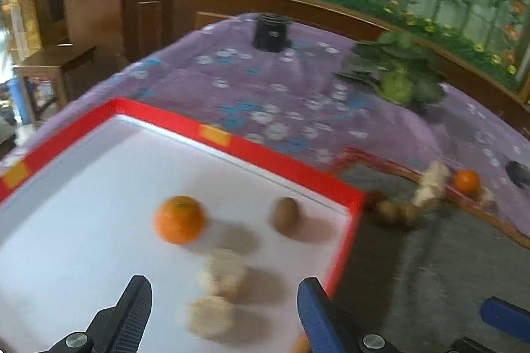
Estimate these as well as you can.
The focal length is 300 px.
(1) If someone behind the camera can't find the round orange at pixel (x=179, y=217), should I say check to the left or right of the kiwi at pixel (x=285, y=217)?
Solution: left
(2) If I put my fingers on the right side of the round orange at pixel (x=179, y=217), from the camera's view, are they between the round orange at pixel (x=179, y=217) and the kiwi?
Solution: yes
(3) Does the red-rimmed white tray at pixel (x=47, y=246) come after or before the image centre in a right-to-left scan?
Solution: after
